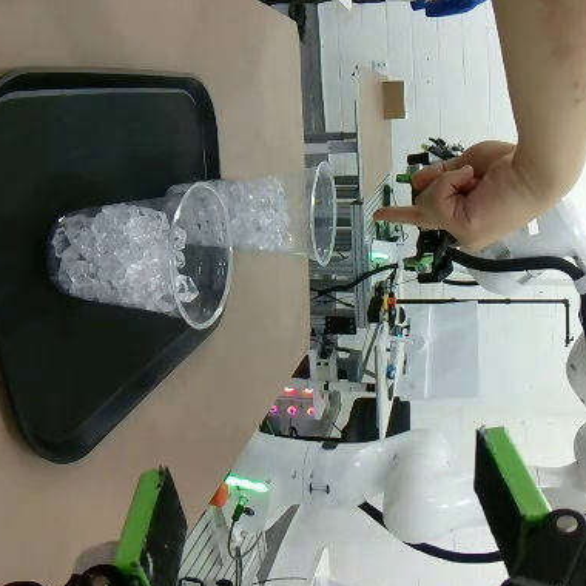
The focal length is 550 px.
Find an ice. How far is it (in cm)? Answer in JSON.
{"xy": [113, 253], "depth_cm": 32.0}
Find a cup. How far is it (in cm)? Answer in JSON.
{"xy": [156, 255], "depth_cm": 32.0}
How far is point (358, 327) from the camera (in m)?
2.415
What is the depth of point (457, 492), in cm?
82.1
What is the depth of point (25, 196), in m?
0.317
